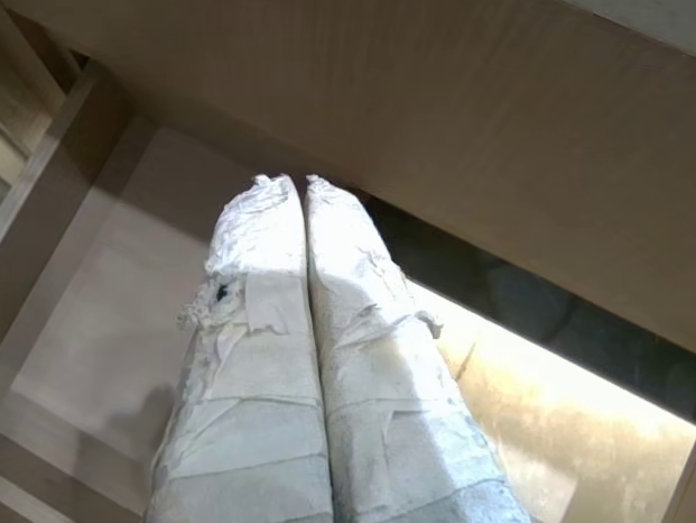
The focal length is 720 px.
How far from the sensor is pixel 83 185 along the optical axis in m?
0.702

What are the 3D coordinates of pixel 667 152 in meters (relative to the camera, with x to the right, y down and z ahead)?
(0.125, -0.044, 0.312)

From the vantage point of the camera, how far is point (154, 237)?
2.357ft

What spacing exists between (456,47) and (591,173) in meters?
0.098

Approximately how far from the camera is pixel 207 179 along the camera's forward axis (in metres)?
0.732

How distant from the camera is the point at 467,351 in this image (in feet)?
2.501

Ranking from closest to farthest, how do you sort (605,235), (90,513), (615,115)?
(615,115)
(605,235)
(90,513)

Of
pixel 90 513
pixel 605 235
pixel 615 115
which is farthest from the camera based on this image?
pixel 90 513

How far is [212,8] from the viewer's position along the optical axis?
372 mm

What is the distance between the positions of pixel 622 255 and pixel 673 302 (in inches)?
2.51

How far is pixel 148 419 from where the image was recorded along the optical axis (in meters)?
0.685

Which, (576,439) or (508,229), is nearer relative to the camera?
(508,229)

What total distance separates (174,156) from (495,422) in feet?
1.364

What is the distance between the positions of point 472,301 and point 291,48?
1.485ft

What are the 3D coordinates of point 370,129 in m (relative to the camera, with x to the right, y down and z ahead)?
(0.011, -0.077, 0.432)

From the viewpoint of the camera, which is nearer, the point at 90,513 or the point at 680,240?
the point at 680,240

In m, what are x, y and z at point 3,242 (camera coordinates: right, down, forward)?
(-0.300, -0.016, 0.599)

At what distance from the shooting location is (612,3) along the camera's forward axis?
0.689 ft

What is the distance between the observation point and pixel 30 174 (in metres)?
0.608

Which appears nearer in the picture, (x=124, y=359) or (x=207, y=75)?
(x=207, y=75)

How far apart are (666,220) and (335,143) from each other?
7.87 inches

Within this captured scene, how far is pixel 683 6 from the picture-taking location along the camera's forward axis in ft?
0.655

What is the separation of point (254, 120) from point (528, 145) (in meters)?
0.215
